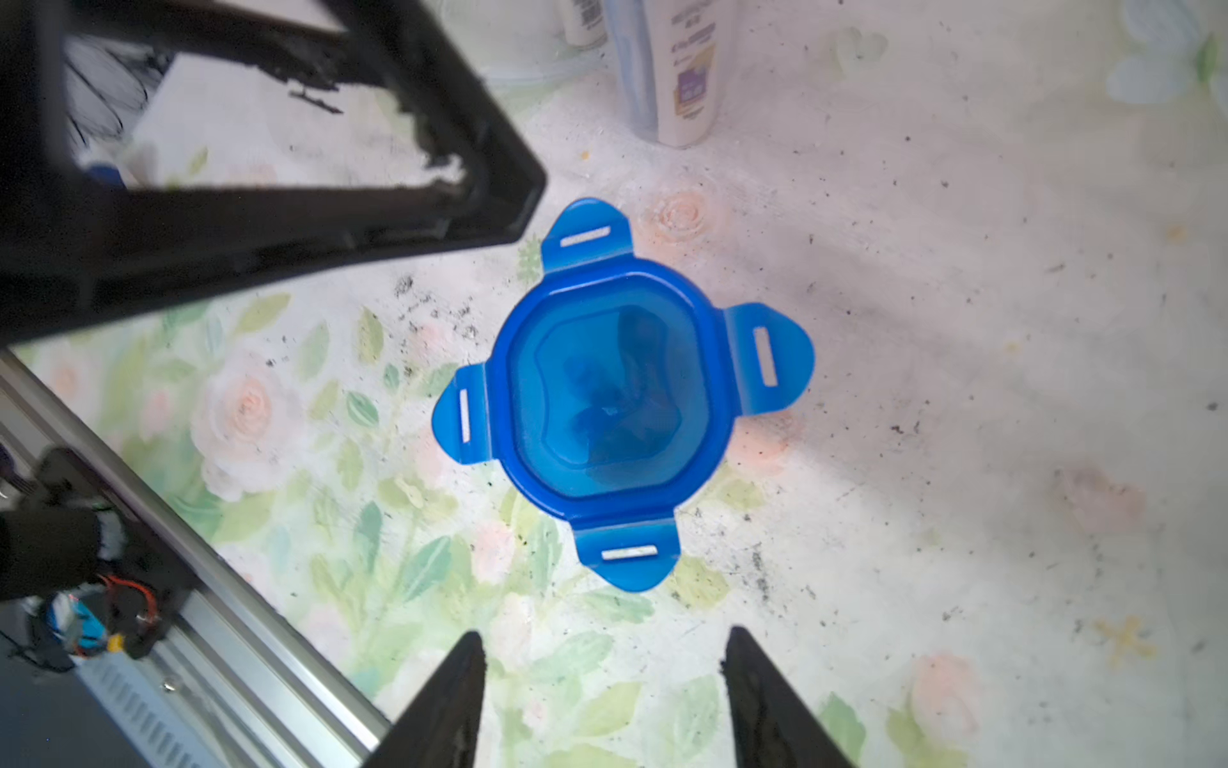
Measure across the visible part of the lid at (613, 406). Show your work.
Real size ≈ 8.3 cm
Edge pixels: (544, 510), (694, 285)
Size in pixels = √((694 - 544)² + (510 - 285)²) = 270 px
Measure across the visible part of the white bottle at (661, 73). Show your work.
Real size ≈ 6.9 cm
Edge pixels: (618, 73), (728, 73)
Size in pixels = 728 - 618 = 110 px
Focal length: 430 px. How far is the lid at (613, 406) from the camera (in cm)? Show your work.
Depth = focal length · real size / size in pixels = 430 · 8.3 / 270 = 13.2 cm
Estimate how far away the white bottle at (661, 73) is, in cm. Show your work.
Depth = focal length · real size / size in pixels = 430 · 6.9 / 110 = 27.0 cm
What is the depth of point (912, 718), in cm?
23.5
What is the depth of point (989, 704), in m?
0.229
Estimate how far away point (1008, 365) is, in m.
0.248
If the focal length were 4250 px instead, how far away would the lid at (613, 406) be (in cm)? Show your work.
Depth = focal length · real size / size in pixels = 4250 · 8.3 / 270 = 130.6 cm
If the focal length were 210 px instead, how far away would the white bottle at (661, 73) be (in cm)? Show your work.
Depth = focal length · real size / size in pixels = 210 · 6.9 / 110 = 13.2 cm
